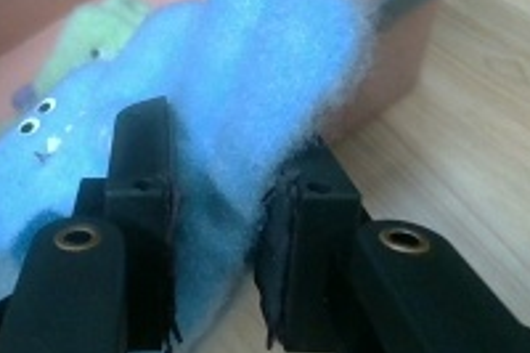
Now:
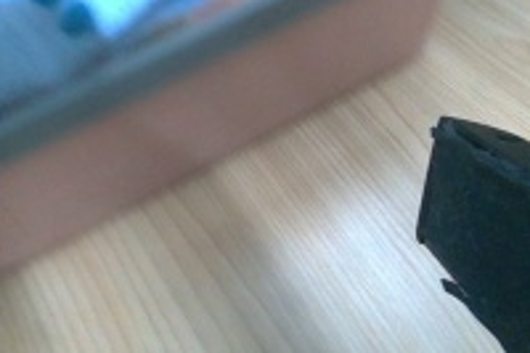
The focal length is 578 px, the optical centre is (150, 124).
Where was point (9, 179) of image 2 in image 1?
hidden
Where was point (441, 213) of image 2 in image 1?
on the gripper
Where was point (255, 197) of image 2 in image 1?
hidden
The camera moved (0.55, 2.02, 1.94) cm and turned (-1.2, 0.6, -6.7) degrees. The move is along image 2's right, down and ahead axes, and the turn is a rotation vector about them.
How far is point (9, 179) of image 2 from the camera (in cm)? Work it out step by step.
Same point in image 1: hidden, so can't triangulate
Depth ≈ 17.9 cm
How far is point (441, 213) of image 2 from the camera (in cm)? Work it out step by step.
Same point in image 1: it moves with the camera, so can't triangulate
Depth ≈ 8.8 cm
